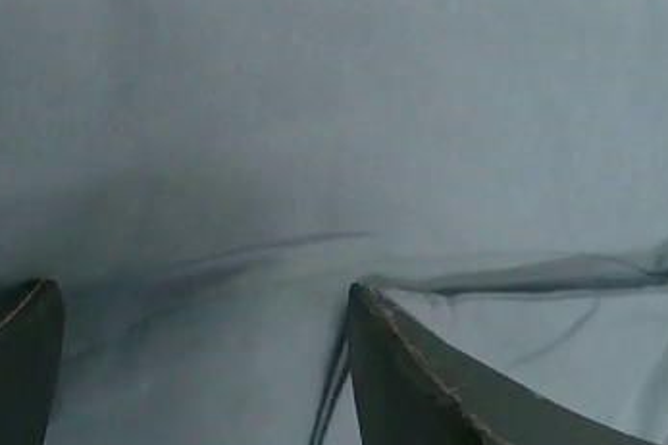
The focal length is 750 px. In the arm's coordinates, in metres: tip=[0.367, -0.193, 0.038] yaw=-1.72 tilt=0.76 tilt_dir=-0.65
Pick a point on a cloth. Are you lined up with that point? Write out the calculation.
Cloth: pixel (206, 147)
Spot straight below the gripper: (172, 272)
Gap right in the image ~ 0.007 m
Gap up in the image ~ 0.027 m
Image right, in the arm's axes = (cos(yaw), sin(yaw)) = (cos(-1.72), sin(-1.72)) = (-0.149, -0.989)
Image up, in the arm's axes = (-sin(yaw), cos(yaw)) = (0.989, -0.149)
Move = gap right * image right + gap up * image up = 0.007 * (-0.149, -0.989) + 0.027 * (0.989, -0.149) = (0.026, -0.011) m
Goal = tip + move = (0.367, -0.193) + (0.026, -0.011) = (0.393, -0.204) m
Distance to move = sqrt(0.026**2 + (-0.011)**2) = 0.028 m
Lined up (within 0.02 m)? 0.028 >= 0.02, so no
